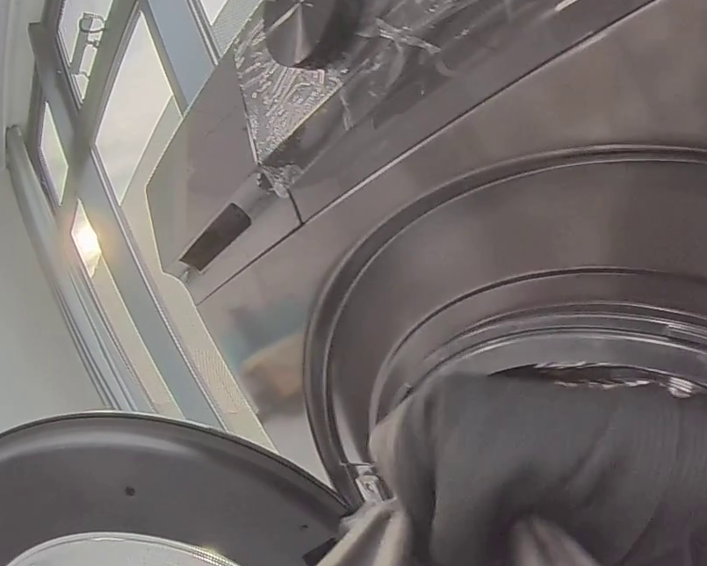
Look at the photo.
[request] Say the depth of point (445, 258).
A: 0.051 m
B: 0.104 m
C: 0.213 m
[reply] C
[request] how far point (641, 156) from point (682, 177)
A: 0.016 m
B: 0.047 m
C: 0.027 m
[reply] A
[request] Camera distance of point (223, 270)?
A: 0.609 m
B: 0.351 m
[reply] B
[request] Please tell me the depth of point (682, 177) as seen from the camera.
A: 0.248 m
B: 0.497 m
C: 0.124 m
D: 0.998 m
[reply] C
[request] Out of point (55, 260) and point (108, 91), which one is the farther away?
A: point (55, 260)
B: point (108, 91)
[reply] A
[request] how far away is point (345, 443) from the camera in this shot
A: 0.350 m
B: 0.220 m
C: 0.139 m
[reply] A
[request] Let me check the distance from point (55, 260) to point (445, 258).
A: 3.989 m
B: 8.214 m
C: 1.938 m
[reply] A
